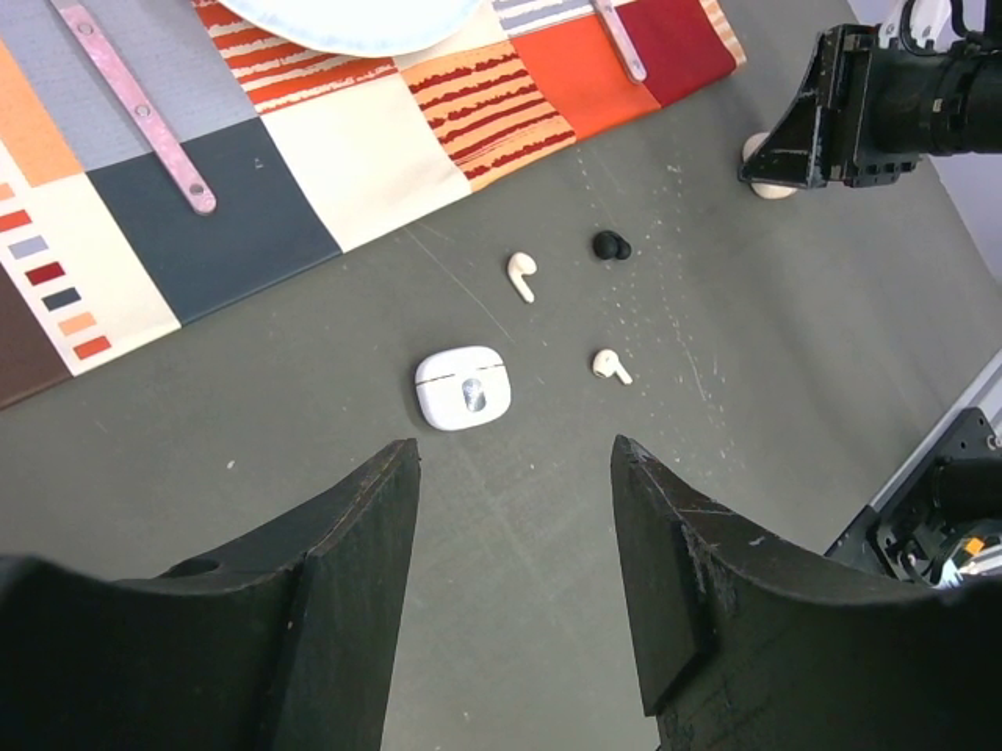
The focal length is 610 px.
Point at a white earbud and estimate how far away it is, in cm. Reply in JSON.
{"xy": [520, 265], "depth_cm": 38.2}
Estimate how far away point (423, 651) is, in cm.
33.0
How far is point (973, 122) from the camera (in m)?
0.347
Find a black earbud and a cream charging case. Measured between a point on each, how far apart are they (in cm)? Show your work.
Black earbud: at (611, 246), depth ≈ 41.4 cm
Cream charging case: at (464, 387), depth ≈ 34.1 cm
Gap across the image ≈ 13.3 cm
Depth gap = 41.4 - 34.1 = 7.3 cm
Straight-line distance = sqrt(gap across the image^2 + depth gap^2) = sqrt(13.3^2 + 7.3^2) = 15.2 cm
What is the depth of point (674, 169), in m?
0.465
